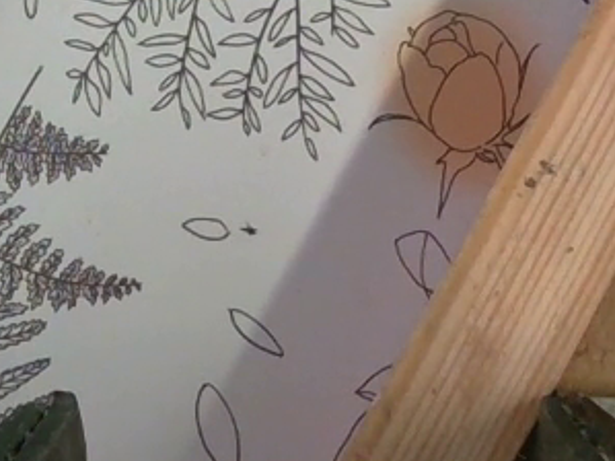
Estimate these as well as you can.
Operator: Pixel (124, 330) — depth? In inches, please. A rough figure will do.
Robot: Roughly 5 inches.
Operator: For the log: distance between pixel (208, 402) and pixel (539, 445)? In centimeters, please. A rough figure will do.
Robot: Around 4 centimeters.
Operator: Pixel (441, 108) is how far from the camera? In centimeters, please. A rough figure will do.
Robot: That's 12 centimeters.
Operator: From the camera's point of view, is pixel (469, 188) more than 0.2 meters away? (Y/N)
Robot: N
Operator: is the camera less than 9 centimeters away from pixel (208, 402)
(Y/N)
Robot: N
